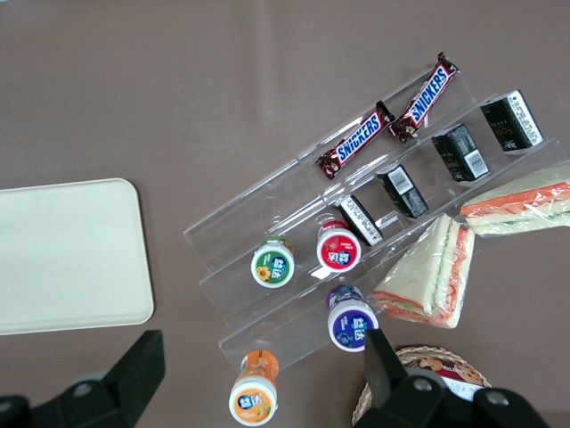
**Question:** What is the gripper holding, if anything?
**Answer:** Nothing, it's not holding anything

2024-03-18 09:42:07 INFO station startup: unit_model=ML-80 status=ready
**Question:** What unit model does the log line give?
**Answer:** ML-80

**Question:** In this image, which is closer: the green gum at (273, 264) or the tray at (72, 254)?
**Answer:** The green gum.

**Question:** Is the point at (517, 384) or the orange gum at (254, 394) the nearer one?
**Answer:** The orange gum at (254, 394).

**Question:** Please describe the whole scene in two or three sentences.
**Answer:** A clear stepped rack on a brownish-grey surface displays wrapped chocolate bars, small black boxes, white containers with coloured labels and wrapped sandwiches. A plain white tray lies on the left, and a woven basket with a packet in it is at the lower right. Two black gripper fingers reach in from the bottom edge.

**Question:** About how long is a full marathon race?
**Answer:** About 42.2 kilometres (26.2 miles)

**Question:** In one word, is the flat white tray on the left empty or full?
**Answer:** Empty

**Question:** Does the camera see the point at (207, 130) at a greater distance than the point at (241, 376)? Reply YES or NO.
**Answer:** YES.

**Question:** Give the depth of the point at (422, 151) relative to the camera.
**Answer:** 57.2 cm.

